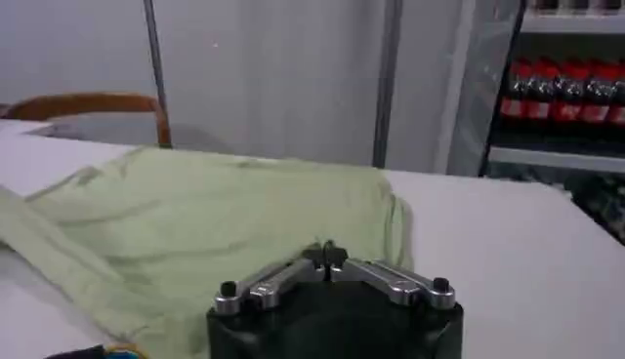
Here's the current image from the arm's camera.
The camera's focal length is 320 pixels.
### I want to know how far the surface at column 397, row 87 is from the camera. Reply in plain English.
Depth: 1.528 meters.

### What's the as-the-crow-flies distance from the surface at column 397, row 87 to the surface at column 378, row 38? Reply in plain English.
It's about 0.238 meters.

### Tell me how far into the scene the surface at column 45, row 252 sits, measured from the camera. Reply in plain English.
About 0.359 meters.

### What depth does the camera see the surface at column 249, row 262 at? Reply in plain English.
Estimated at 0.364 meters.

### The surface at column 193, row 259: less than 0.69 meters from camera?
Yes

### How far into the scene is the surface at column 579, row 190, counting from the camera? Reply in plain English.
1.132 meters from the camera.

